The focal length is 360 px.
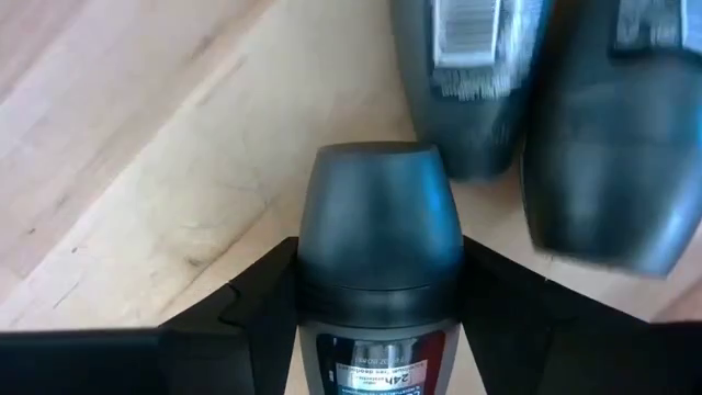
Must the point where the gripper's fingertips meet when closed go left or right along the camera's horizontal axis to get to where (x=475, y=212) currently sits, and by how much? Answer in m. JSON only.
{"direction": "right", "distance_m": 0.034}

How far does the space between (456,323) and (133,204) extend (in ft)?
0.375

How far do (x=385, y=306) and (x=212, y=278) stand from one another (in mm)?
76

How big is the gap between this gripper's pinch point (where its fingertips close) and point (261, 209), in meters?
0.048

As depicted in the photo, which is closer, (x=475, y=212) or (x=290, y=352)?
(x=290, y=352)

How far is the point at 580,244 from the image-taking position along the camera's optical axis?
0.284ft

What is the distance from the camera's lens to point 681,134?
3.26 inches

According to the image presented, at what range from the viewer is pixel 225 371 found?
5.2 centimetres

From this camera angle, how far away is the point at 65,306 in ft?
0.433

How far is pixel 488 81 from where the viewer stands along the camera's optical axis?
0.312ft

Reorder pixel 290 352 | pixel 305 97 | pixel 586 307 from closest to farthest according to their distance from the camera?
1. pixel 586 307
2. pixel 290 352
3. pixel 305 97

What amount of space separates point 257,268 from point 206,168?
5.6 cm

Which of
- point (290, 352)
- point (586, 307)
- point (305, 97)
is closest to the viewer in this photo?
point (586, 307)

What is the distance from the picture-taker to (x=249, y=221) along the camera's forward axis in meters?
0.127

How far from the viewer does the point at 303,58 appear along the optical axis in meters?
0.119

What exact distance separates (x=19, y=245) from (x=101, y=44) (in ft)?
0.258

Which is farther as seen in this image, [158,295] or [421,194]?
[158,295]

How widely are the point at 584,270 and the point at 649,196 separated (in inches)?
2.18

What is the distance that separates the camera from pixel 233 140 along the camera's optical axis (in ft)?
0.403

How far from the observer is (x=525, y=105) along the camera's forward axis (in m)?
0.099

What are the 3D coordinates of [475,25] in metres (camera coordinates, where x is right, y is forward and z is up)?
(0.031, 0.089, 0.043)

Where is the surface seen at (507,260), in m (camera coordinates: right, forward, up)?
(0.039, 0.090, -0.016)

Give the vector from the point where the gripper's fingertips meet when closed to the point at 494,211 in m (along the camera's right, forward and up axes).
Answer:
(0.040, 0.017, 0.014)

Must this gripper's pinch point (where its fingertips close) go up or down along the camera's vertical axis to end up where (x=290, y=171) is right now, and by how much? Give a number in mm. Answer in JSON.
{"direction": "up", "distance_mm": 28}

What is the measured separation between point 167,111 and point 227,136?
0.073 ft

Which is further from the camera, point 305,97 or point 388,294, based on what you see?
point 305,97

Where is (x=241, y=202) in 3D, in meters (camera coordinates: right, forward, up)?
(-0.038, 0.126, -0.001)
